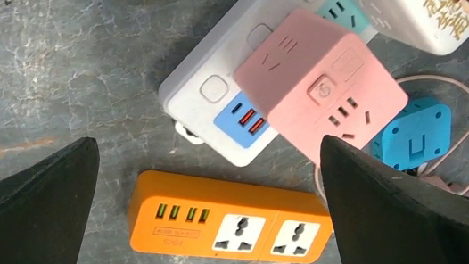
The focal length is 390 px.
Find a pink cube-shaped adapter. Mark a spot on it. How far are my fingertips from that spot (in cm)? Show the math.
Where the fingertips would meet: pixel (208, 146), depth ≈ 14.9 cm
Pink cube-shaped adapter: pixel (316, 81), depth ≈ 18.3 cm
Ahead = object depth - fingertip depth = 18.3 - 14.9 = 3.4 cm
Right of the fingertips ≈ 5.1 cm
Down from the fingertips ≈ -2.7 cm
Total distance = √(ahead² + right² + down²) = √(3.4² + 5.1² + (-2.7)²) = 6.7 cm
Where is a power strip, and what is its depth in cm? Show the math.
Position in the image: (197, 217)
Edge pixels: (226, 257), (234, 182)
Size in pixels = √((234 - 226)² + (257 - 182)²) = 75 px
Actual size ≈ 5.7 cm
Distance from the camera = focal length · actual size / size in pixels = 390 · 5.7 / 75 = 29.6 cm
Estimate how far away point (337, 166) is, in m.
0.129
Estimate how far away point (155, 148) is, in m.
0.277
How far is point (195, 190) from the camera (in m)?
0.274
